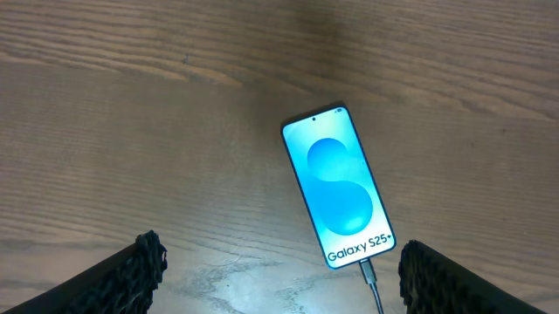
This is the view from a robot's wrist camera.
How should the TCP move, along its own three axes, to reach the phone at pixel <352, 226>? 72 millimeters to the right, 116 millimeters down, 156 millimeters forward
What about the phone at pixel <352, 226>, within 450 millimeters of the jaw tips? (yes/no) yes
